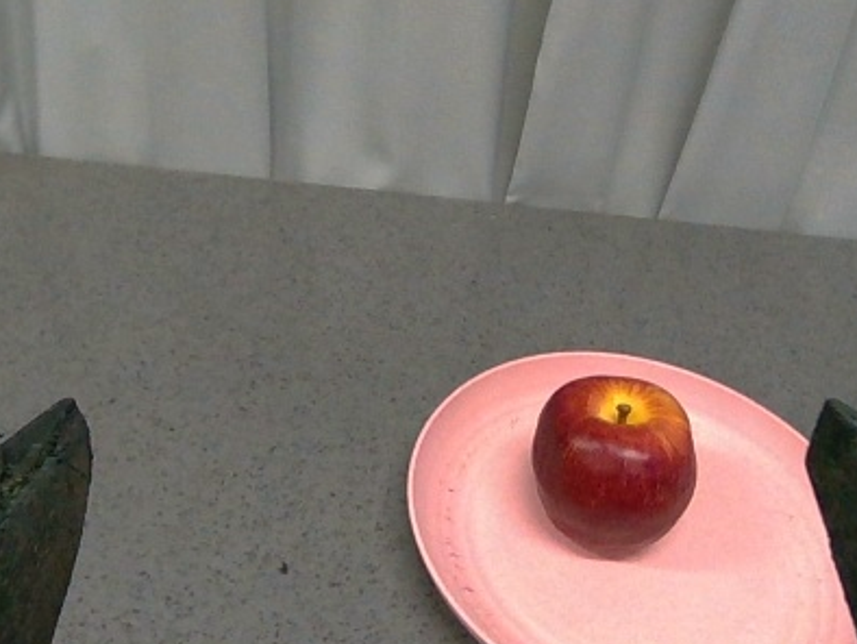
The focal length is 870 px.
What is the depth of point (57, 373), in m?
0.534
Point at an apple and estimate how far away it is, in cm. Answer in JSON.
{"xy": [612, 442], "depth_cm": 39.5}
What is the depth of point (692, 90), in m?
0.687
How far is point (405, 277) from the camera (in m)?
0.641
